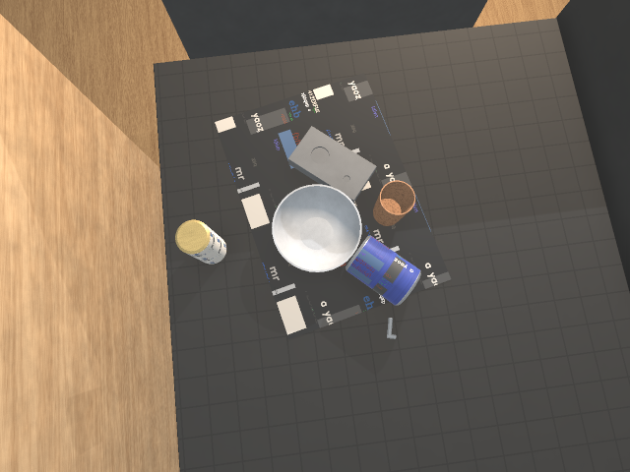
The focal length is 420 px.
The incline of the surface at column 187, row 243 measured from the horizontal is 1°.
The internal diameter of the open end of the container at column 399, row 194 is 5.4 centimeters.
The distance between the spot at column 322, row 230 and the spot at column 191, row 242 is 24.2 centimeters.
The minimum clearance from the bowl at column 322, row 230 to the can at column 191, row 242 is 8.9 centimeters.
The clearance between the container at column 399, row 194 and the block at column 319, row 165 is 3.4 centimeters.
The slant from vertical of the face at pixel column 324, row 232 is 90°.
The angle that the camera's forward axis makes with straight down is 11°.
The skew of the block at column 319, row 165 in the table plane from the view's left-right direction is 33°.
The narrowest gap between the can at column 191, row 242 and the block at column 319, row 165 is 18.7 centimeters.
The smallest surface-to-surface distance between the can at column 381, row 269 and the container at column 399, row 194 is 3.6 centimeters.
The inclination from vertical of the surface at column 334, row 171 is 90°.
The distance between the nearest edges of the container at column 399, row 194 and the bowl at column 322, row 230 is 3.2 centimeters.
